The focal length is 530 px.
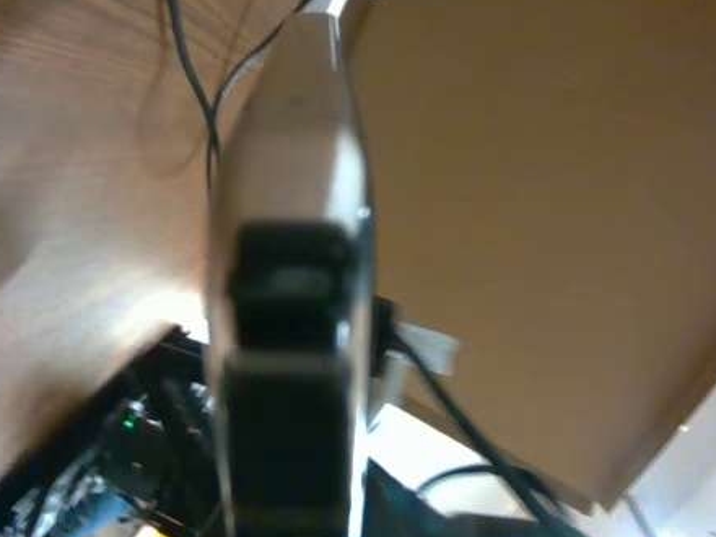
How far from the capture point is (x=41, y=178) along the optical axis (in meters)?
0.226

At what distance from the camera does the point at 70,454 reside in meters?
0.398

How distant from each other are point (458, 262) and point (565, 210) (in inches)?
7.25

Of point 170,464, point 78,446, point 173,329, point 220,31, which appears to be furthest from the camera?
point 173,329

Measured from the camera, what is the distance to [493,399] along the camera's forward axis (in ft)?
3.143

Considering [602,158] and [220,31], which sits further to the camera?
[602,158]

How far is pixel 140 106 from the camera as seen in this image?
0.281 metres

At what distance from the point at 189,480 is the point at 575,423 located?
74.0 cm

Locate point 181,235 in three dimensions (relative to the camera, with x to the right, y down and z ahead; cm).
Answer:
(-15.9, -3.0, 46.6)

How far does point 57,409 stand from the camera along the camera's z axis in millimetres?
380

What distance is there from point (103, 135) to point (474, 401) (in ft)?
2.747

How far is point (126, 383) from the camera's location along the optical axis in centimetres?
50.9

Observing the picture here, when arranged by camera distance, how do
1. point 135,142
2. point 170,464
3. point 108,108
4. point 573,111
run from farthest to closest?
point 573,111 > point 170,464 > point 135,142 > point 108,108

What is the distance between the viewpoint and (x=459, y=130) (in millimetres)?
852

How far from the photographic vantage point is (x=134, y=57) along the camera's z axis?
0.251m

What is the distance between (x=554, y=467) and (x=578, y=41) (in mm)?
724

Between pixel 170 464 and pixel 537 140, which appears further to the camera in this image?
pixel 537 140

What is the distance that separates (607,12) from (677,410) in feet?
2.125

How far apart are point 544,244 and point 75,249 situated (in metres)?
0.747

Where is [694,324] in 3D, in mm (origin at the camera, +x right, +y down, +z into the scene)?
(536, 90, 883)

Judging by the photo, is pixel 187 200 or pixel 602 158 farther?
pixel 602 158

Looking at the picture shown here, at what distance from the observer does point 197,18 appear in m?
0.295

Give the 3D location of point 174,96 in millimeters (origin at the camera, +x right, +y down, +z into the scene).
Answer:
(-112, -105, 315)
